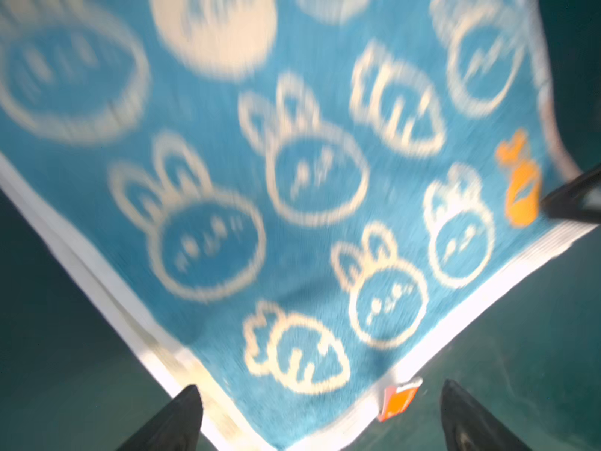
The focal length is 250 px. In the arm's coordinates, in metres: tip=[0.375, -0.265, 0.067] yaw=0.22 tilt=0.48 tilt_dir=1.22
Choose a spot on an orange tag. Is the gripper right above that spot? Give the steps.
Orange tag: at (399, 395)
Where the gripper would land: (295, 329)
Error right in the image: about 0.067 m
Error up in the image: about -0.050 m
Image right, in the arm's axes = (cos(yaw), sin(yaw)) = (cos(0.22), sin(0.22)) = (0.976, 0.218)
Image up, in the arm's axes = (-sin(yaw), cos(yaw)) = (-0.218, 0.976)
Move = error right * image right + error up * image up = 0.067 * (0.976, 0.218) + (-0.050) * (-0.218, 0.976) = (0.076, -0.034) m
Goal = tip + move = (0.375, -0.265) + (0.076, -0.034) = (0.451, -0.299) m
Length of the move = sqrt(0.076^2 + (-0.034)^2) = 0.083 m
Lined up (within 0.02 m)? 0.083 >= 0.02, so no
